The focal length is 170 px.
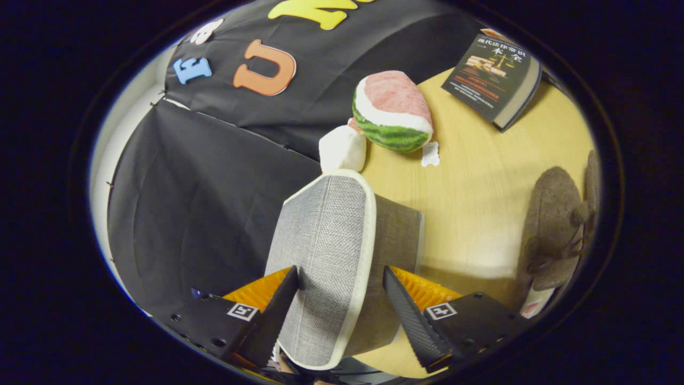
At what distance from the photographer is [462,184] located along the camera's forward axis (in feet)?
0.73

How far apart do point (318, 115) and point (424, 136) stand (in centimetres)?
62.9

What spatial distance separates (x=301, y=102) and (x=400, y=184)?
0.63 m

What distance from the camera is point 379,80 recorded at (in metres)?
0.29

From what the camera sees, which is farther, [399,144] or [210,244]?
[210,244]

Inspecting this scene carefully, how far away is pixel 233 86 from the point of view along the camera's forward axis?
53.1cm

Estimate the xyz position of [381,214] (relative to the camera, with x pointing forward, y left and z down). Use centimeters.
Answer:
(17.4, -3.5, 2.2)

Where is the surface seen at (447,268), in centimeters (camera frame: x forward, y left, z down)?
(18.6, -13.8, 11.4)

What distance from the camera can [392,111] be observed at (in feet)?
0.82

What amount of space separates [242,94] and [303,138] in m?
0.47

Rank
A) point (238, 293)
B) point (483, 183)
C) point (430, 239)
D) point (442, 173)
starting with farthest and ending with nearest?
point (442, 173)
point (430, 239)
point (483, 183)
point (238, 293)

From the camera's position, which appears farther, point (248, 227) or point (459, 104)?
point (248, 227)

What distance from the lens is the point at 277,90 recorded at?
0.58 m

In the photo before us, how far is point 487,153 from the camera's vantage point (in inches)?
7.54

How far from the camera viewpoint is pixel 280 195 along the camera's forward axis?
0.93 meters

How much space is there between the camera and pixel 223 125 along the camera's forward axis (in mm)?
757

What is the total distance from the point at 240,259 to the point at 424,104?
1.13m
